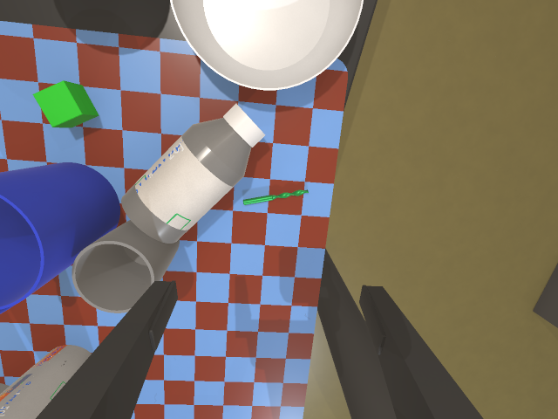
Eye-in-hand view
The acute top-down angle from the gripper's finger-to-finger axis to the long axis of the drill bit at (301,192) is 11°.
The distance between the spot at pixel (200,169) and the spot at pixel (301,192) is 91 millimetres.
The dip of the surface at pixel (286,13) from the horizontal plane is 0°.
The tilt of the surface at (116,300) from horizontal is 90°.
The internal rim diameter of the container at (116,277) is 47 millimetres.
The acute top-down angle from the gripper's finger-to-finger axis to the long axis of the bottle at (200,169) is 45°.
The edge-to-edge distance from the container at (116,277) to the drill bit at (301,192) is 62 millimetres.
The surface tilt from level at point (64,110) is 0°.
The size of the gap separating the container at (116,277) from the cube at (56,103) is 81 millimetres.
